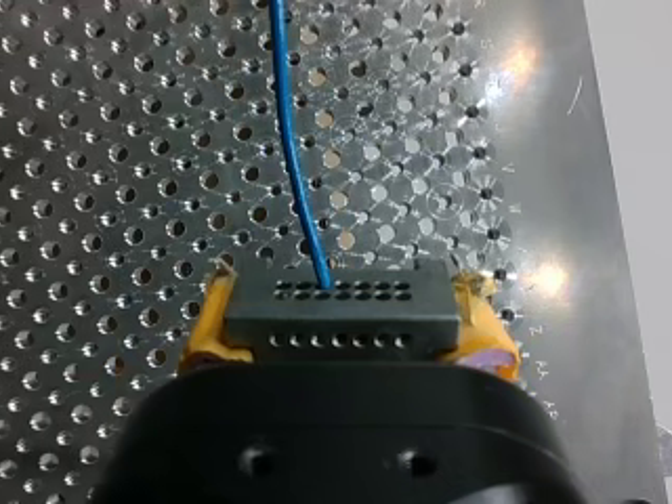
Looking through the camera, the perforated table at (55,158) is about thirty-one centimetres away.
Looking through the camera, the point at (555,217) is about thirty-two centimetres away.
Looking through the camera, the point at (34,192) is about thirty-one centimetres away.
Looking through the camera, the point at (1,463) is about thirty-one centimetres away.
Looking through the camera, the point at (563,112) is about thirty-two centimetres away.
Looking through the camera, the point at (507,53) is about thirty-two centimetres away.
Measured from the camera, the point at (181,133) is thirty-one centimetres away.
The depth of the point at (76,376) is thirty-one centimetres.
